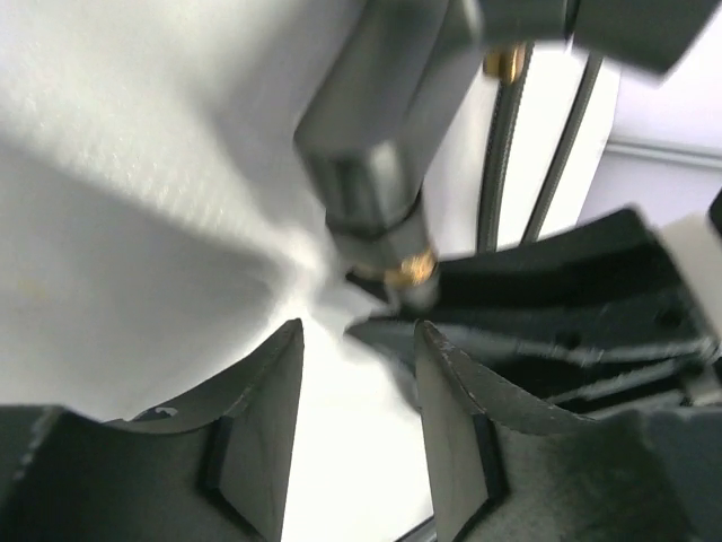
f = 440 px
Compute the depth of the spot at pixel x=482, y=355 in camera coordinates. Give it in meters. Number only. 0.16
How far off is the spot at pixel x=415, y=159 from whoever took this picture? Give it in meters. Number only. 0.11
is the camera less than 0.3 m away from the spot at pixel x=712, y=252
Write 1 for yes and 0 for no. 1
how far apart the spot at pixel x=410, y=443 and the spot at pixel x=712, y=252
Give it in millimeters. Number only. 248
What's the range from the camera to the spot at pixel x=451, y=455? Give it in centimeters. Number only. 9
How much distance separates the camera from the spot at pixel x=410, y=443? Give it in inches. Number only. 14
